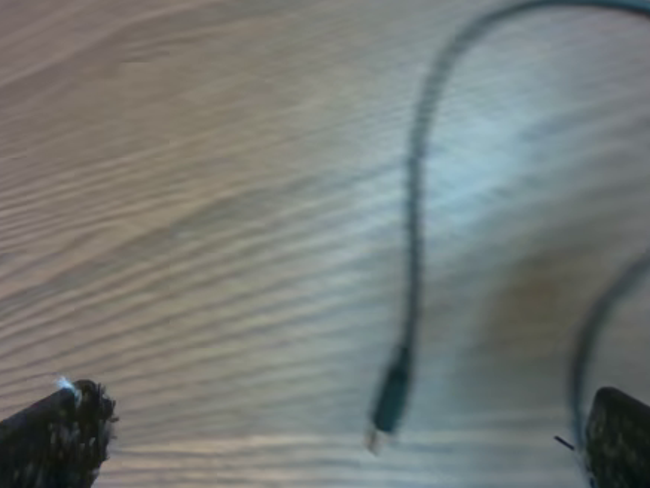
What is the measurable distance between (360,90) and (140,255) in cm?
14.4

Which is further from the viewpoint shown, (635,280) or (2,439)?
(635,280)

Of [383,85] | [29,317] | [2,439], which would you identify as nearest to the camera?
[2,439]

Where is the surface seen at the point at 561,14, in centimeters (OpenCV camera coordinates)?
(9.6, -9.3, 18.7)

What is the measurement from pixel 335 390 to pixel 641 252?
0.474ft

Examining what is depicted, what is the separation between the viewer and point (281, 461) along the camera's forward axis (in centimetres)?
24.1

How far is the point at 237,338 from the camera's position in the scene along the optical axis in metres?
0.245

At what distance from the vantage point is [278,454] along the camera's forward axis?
0.241 m

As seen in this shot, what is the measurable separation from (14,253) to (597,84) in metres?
0.318

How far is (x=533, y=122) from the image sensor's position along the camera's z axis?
7.60 inches

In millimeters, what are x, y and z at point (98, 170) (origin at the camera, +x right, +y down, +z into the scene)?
(-122, -40, 269)

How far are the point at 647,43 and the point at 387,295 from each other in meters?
0.146

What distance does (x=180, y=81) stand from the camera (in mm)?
249

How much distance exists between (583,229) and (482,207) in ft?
0.134

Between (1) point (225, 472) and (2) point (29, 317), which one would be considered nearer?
(1) point (225, 472)

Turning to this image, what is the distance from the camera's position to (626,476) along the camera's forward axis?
0.261 ft

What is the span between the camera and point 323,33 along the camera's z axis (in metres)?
0.222

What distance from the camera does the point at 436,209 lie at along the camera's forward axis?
0.683 ft

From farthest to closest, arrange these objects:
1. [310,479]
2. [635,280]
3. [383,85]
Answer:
1. [310,479]
2. [383,85]
3. [635,280]

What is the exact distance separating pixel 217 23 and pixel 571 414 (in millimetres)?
242

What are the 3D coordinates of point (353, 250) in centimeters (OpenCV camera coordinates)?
(1.3, 0.3, 22.2)

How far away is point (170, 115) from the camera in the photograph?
9.91 inches

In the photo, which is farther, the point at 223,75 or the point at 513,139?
the point at 223,75
